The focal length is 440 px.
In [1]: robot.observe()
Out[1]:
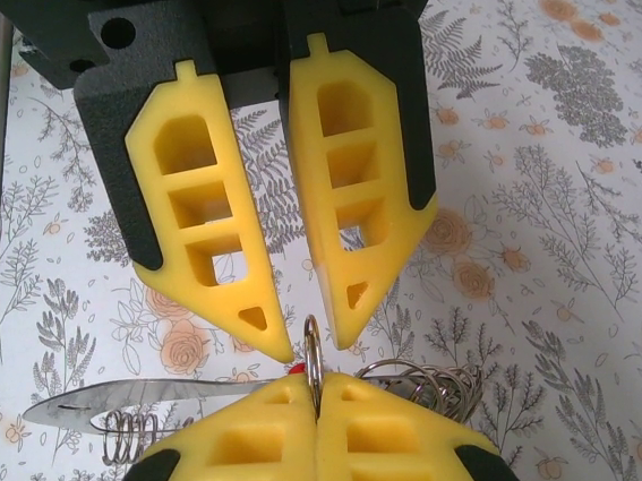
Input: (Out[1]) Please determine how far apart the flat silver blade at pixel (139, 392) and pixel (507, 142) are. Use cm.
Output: about 33.9 centimetres
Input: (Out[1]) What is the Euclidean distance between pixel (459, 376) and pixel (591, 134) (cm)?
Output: about 26.0 centimetres
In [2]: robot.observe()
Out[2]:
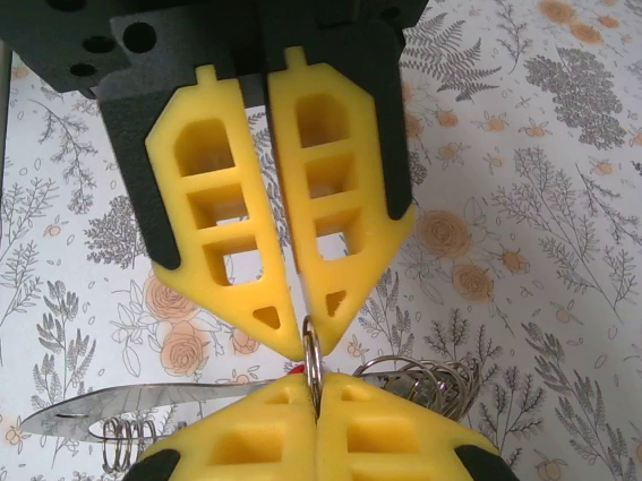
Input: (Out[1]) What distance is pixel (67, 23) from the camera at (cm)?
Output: about 8.5 centimetres
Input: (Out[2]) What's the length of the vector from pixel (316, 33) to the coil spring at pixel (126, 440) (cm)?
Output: about 24.8 centimetres
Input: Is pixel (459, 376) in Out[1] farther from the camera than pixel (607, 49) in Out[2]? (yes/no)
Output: no
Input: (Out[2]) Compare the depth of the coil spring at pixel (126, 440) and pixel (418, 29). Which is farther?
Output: pixel (418, 29)
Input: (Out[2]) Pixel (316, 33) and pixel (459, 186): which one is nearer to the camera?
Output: pixel (316, 33)
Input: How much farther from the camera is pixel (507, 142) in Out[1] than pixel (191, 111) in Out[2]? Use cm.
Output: 29.3 centimetres
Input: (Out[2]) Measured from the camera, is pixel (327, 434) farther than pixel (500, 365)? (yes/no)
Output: no
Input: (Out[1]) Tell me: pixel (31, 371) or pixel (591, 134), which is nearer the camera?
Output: pixel (31, 371)
